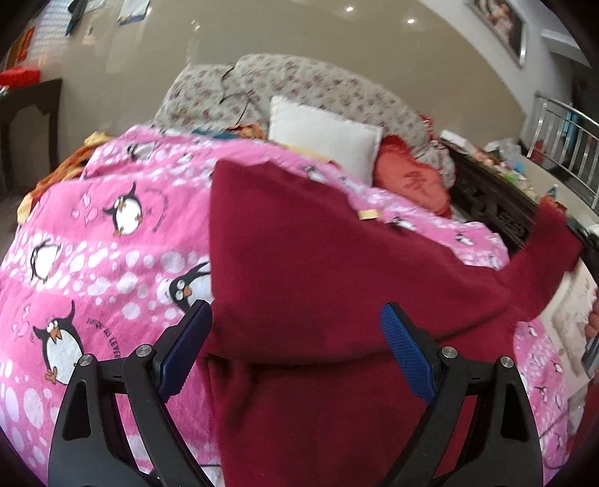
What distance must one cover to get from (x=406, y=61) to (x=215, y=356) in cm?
141.2

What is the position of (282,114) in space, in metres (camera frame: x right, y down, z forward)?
(-0.048, -0.418, 0.654)

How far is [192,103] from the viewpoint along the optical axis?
0.61 m

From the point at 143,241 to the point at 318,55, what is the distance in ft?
3.56

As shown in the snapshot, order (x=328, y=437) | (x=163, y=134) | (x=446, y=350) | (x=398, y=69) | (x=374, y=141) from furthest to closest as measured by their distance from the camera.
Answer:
(x=398, y=69), (x=374, y=141), (x=163, y=134), (x=328, y=437), (x=446, y=350)

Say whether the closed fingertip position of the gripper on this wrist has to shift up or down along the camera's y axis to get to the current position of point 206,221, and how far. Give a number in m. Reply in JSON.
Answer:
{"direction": "up", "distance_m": 0.053}

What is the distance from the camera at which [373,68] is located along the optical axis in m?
0.85

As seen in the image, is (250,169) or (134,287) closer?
(134,287)

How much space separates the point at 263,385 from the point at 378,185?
80.6cm

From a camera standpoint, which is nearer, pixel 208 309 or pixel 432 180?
pixel 208 309

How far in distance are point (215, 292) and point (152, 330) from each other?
0.05 m

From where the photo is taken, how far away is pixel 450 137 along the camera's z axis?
110.9 centimetres

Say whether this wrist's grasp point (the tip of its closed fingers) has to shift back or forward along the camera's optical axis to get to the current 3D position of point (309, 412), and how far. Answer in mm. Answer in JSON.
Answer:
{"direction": "back", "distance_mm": 21}

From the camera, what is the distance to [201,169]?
22.1cm

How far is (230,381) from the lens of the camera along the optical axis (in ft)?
0.37

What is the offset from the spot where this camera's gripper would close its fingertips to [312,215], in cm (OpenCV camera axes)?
(1.2, -5.8, 4.7)

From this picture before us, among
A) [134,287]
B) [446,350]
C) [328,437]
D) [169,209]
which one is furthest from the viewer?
[169,209]

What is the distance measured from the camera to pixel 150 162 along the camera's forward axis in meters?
0.28

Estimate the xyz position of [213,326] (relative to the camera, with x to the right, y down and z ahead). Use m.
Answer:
(-0.048, 0.046, 0.119)

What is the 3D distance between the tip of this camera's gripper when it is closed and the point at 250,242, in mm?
50

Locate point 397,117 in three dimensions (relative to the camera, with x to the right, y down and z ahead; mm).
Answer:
(415, -532, 788)

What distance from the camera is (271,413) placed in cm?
10.4

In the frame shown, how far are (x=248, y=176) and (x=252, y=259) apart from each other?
0.236 ft

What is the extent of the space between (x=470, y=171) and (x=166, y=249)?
141.8 centimetres

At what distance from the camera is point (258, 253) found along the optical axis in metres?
0.15

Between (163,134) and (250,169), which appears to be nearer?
(250,169)

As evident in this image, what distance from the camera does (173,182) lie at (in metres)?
0.19
